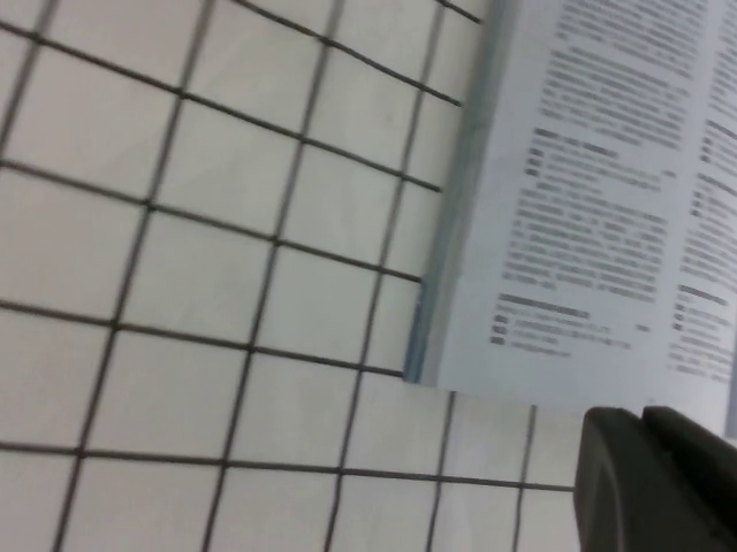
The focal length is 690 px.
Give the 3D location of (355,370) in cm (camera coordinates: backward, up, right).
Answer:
(-27.5, -3.7, -0.6)

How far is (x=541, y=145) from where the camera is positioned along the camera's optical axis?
333 millimetres

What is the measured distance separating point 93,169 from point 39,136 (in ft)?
0.061

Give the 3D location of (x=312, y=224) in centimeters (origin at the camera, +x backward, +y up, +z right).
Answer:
(-26.9, 2.1, -2.3)

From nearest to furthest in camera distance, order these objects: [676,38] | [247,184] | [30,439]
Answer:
[30,439], [247,184], [676,38]

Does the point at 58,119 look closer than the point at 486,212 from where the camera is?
Yes

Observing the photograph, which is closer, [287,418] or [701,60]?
[287,418]

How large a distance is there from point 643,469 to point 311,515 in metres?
0.192

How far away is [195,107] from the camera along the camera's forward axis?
248mm

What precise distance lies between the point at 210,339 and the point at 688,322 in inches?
10.61

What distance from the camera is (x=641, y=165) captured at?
0.370 meters

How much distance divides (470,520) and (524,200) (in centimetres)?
14.7

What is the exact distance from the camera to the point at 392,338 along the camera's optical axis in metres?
0.285

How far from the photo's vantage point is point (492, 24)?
321mm

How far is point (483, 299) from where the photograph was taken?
310mm

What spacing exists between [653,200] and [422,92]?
154mm

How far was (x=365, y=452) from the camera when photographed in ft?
0.901

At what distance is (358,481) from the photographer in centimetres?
27.2

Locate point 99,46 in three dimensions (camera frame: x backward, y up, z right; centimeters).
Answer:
(-23.2, 7.8, -9.0)

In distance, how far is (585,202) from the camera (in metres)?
0.346

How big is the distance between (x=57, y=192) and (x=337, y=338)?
0.113 meters

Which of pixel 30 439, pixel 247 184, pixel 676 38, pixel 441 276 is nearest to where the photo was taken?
pixel 30 439

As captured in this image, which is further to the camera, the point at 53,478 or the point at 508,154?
the point at 508,154
